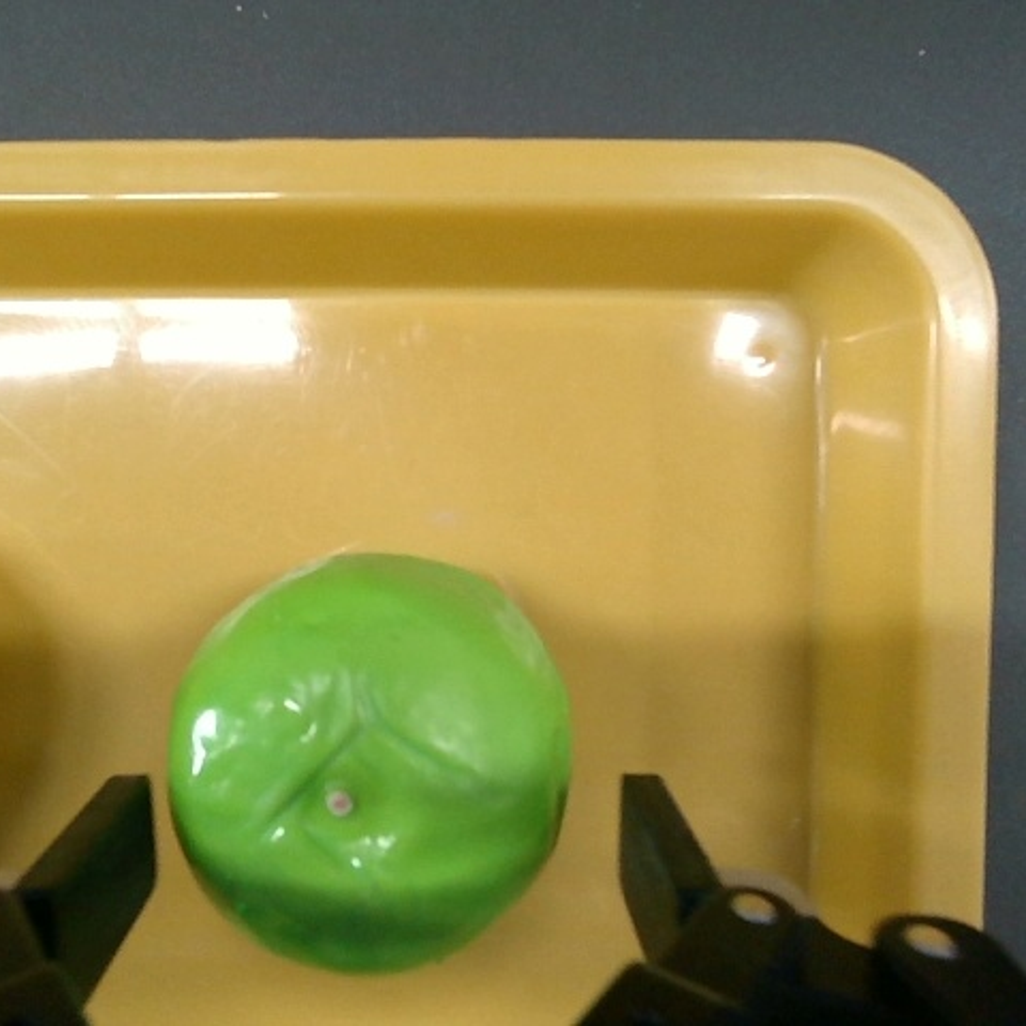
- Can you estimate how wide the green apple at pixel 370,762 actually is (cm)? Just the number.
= 6.6
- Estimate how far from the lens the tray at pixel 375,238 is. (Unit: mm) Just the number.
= 181
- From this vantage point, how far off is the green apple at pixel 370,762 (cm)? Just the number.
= 12.5
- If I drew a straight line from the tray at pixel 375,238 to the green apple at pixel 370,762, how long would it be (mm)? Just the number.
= 113
